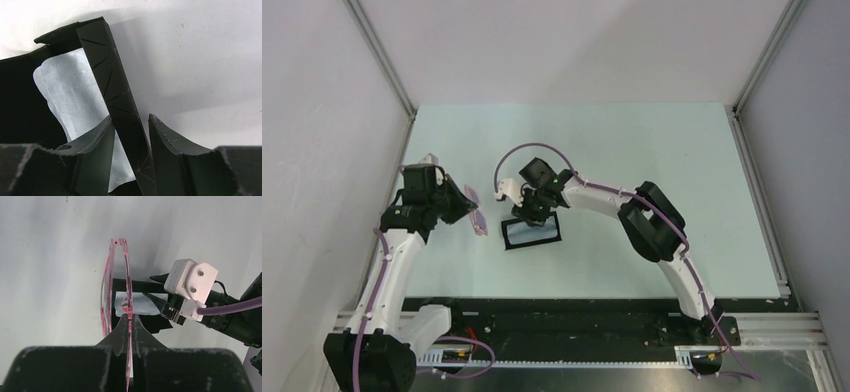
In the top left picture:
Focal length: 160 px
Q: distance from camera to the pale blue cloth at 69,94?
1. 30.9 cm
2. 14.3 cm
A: 2
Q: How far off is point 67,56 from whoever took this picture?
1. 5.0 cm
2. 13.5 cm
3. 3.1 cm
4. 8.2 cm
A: 2
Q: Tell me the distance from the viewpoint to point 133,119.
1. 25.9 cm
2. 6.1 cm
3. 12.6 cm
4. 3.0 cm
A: 3
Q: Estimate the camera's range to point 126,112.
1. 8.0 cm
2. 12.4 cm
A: 2
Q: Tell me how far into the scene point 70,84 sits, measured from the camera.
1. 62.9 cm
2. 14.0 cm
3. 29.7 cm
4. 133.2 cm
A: 2
